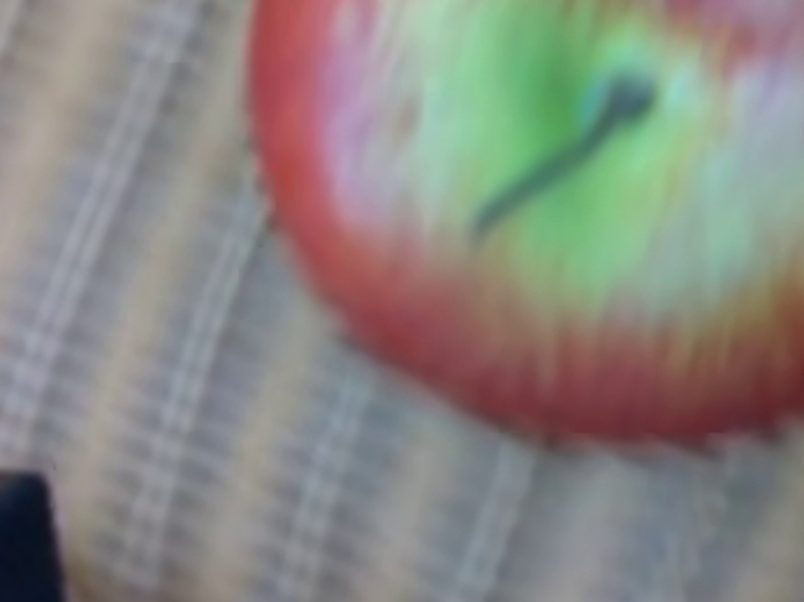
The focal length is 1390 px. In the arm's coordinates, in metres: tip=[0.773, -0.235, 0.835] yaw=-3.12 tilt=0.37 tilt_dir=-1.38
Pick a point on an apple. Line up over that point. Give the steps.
Apple: pixel (631, 47)
Going straight down, the gripper lands at: (628, 492)
Error right in the picture ≈ 0.001 m
Error up in the picture ≈ 0.043 m
Picture right, in the arm's axes = (cos(yaw), sin(yaw)) = (cos(-3.12), sin(-3.12)) = (-1.000, -0.022)
Picture up, in the arm's axes = (-sin(yaw), cos(yaw)) = (0.022, -1.000)
Move = error right × picture right + error up × picture up = 0.001 × (-1.000, -0.022) + 0.043 × (0.022, -1.000) = (0.000, -0.043) m
Target = tip + move = (0.773, -0.235) + (0.000, -0.043) = (0.773, -0.278) m
Length of the move = √(0.000² + (-0.043)²) = 0.043 m
Lined up before moving (within 0.02 m)? 0.043 ≥ 0.02, so no
